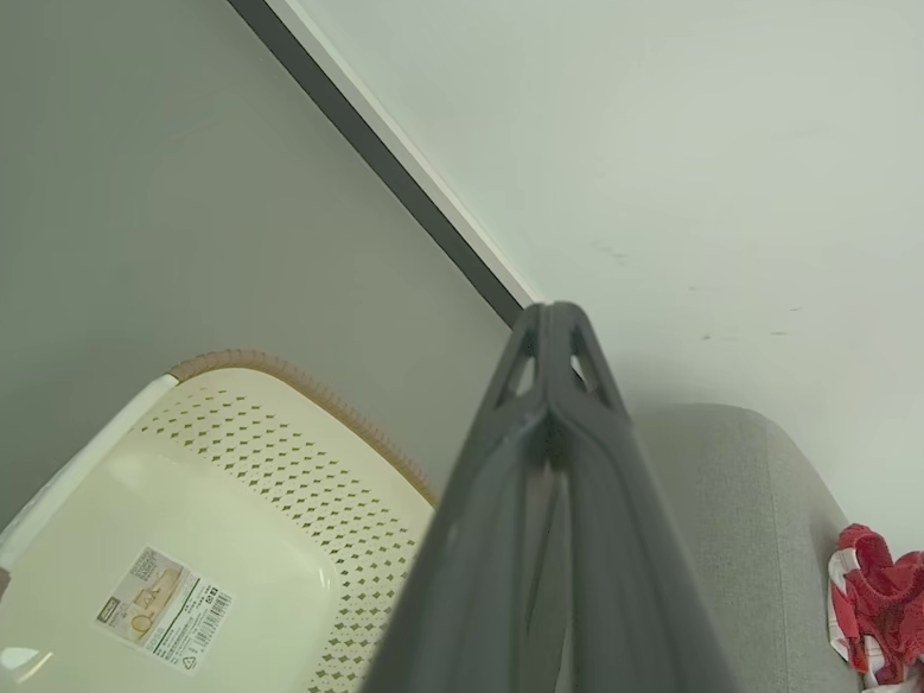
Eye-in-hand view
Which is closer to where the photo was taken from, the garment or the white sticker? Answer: white sticker
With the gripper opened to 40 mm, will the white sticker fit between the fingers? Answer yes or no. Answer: no
